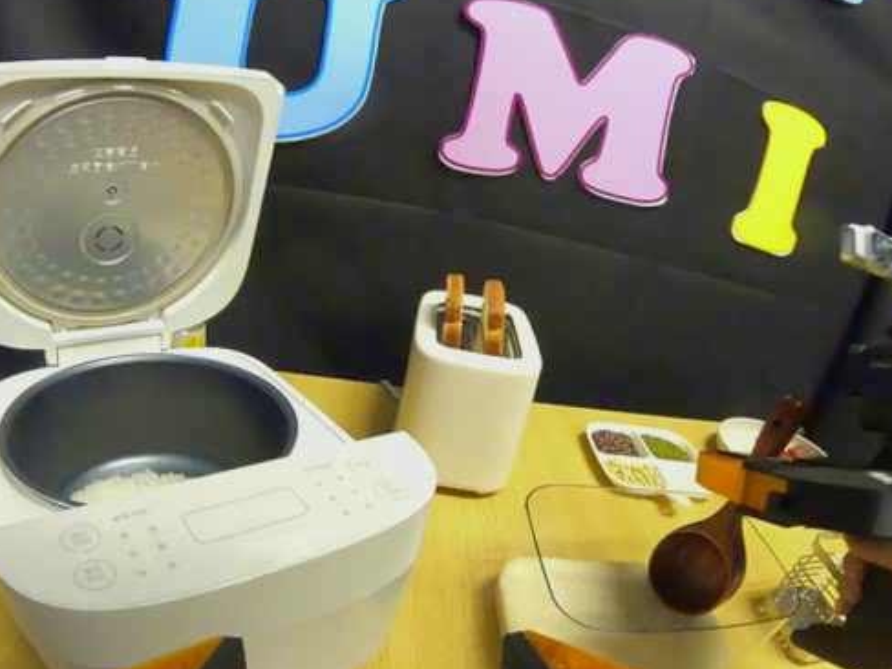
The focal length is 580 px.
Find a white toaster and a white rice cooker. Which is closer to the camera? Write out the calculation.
White toaster: pixel (470, 397), depth ≈ 52.0 cm
White rice cooker: pixel (211, 562), depth ≈ 21.0 cm
Compare the depths: 21.0 < 52.0
Closer: white rice cooker
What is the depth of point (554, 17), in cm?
61.7
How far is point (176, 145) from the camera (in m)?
0.365
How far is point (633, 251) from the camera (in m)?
0.762
